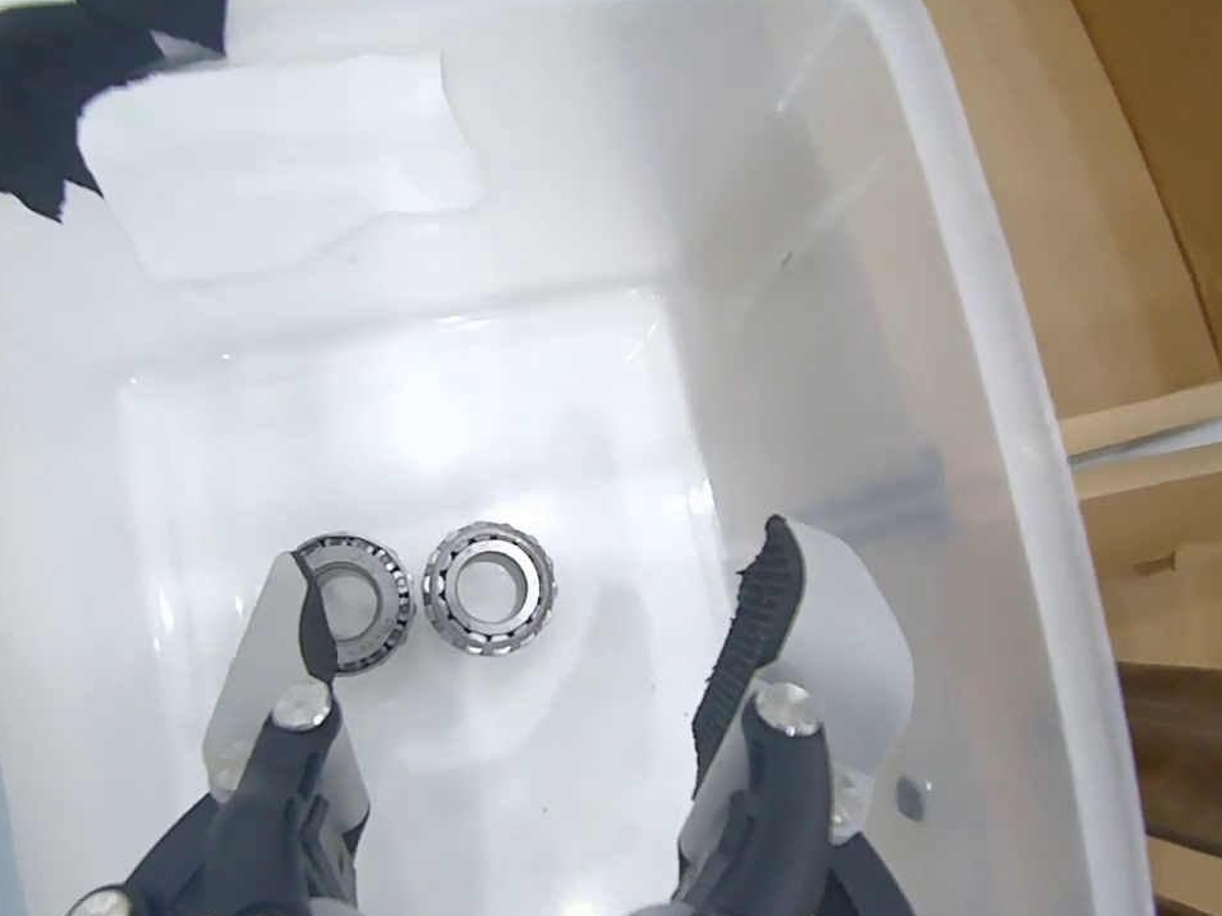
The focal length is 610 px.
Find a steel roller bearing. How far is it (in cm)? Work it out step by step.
Pixel: (486, 582)
Opposite edges: (489, 522), (489, 655)
Size in the image = 655 - 522 = 133 px
True size: about 3.6 cm
Depth = focal length * true size / size in the image = 610 * 3.6 / 133 = 16.5 cm
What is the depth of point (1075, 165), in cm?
20.0
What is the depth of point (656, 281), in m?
0.18
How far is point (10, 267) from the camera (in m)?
0.12
